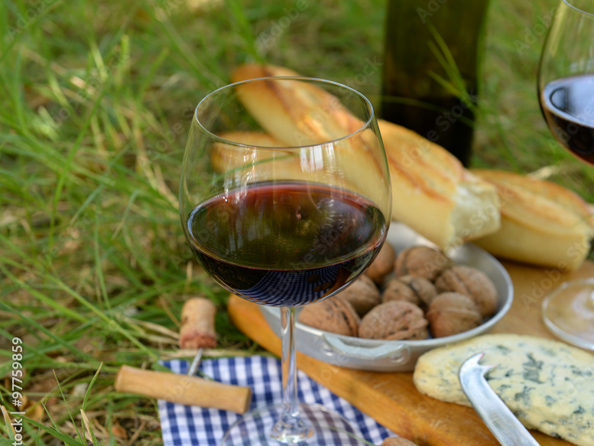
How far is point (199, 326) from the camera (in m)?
0.903
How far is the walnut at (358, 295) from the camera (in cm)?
88.5
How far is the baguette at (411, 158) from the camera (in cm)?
94.5
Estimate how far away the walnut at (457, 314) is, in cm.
86.3
